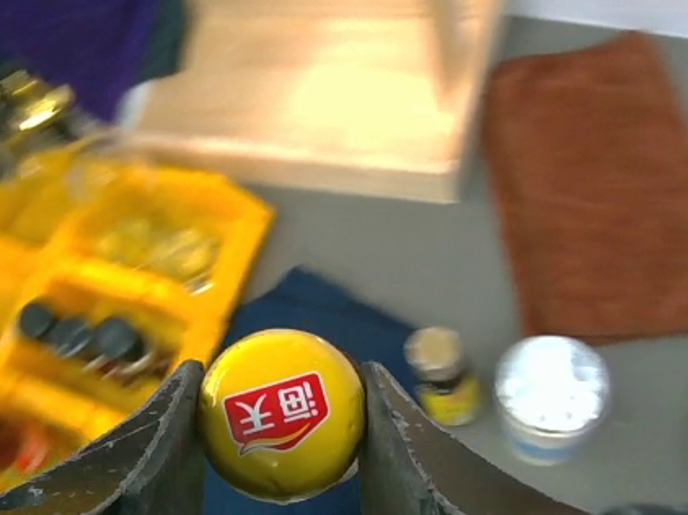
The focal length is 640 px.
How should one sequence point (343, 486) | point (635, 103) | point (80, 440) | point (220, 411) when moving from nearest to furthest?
point (220, 411)
point (343, 486)
point (80, 440)
point (635, 103)

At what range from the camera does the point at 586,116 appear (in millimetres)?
605

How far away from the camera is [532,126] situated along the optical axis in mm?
612

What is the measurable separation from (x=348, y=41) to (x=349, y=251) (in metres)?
0.261

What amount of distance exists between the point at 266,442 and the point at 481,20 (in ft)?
1.978

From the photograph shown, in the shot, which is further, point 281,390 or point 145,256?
point 145,256

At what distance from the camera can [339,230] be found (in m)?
0.629

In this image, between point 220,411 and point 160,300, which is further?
point 160,300

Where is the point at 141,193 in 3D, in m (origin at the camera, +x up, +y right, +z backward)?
(0.065, -0.207, -0.641)

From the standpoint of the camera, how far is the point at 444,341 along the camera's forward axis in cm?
40.1

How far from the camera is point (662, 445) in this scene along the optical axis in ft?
1.584

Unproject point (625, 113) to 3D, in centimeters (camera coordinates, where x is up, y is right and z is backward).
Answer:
(13.0, 25.3, -59.8)

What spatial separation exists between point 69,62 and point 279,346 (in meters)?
0.647

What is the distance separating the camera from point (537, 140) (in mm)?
605

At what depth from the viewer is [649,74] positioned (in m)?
0.607

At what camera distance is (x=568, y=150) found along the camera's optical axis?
1.947ft

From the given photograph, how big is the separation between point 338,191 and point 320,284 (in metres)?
0.113

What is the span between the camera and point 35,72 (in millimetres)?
627

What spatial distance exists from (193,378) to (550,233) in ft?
1.588

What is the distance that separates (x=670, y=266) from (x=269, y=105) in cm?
43.1

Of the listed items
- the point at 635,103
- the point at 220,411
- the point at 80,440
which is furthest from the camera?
the point at 635,103

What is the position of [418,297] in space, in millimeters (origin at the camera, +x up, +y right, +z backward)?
(-36, 66, -580)
